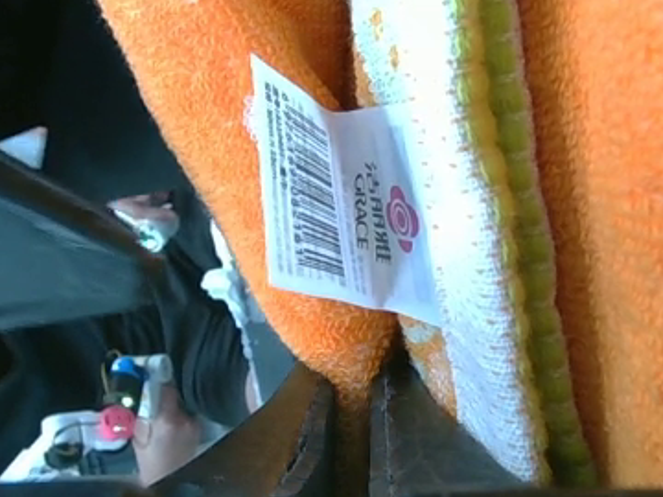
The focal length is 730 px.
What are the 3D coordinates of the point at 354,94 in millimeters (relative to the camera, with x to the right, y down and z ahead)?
(4, -24, 117)

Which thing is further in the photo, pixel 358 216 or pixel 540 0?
pixel 358 216

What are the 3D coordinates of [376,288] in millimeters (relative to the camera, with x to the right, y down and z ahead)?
(7, 6, 114)

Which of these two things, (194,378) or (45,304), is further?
(194,378)

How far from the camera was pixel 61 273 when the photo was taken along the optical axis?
13.0 cm

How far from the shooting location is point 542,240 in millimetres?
90

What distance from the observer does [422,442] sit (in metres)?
0.089

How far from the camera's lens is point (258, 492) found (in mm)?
75

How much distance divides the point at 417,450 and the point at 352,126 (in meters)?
0.050

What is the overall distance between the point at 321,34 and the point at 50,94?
0.129 m

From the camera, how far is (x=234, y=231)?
0.397 ft

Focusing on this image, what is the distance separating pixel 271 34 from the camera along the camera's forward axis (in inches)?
4.35

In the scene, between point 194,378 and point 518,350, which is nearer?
point 518,350

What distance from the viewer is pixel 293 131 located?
4.44 inches

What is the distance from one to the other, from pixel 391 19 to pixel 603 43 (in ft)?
0.102

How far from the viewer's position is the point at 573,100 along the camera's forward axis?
84mm
